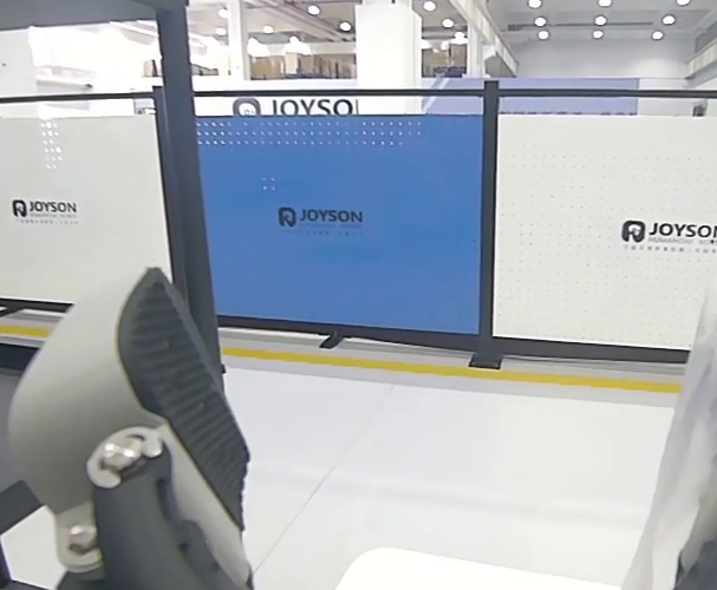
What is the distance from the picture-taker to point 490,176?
2212 millimetres

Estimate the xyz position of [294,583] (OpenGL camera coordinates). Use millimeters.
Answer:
(-143, -650, -1305)

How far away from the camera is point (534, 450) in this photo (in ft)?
5.758

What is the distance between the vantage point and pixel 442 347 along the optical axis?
2.487m

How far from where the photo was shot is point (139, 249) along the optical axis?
2.842 metres

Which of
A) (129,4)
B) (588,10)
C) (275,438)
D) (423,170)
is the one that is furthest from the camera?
(588,10)

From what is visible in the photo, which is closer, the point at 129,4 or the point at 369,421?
the point at 129,4

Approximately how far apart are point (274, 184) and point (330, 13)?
236.63 inches

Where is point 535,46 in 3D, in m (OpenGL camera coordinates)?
(2.401, 3.429, -7.401)

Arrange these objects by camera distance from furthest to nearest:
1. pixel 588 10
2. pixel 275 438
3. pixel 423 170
pixel 588 10
pixel 423 170
pixel 275 438

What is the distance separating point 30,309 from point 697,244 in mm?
3257

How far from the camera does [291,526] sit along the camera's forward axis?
4.902ft

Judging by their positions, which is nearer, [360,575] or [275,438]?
[360,575]

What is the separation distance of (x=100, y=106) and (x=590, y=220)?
89.34 inches

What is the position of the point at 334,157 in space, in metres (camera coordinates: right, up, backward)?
(-0.096, 0.581, -2.413)

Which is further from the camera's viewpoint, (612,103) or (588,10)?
(588,10)

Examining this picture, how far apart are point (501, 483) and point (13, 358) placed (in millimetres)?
1326

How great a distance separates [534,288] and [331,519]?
4.130ft

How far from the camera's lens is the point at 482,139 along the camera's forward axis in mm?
2183

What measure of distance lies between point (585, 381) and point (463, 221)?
827mm

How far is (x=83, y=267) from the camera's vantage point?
297.2 cm

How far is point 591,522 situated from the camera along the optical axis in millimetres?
1398

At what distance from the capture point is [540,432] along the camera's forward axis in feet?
6.070
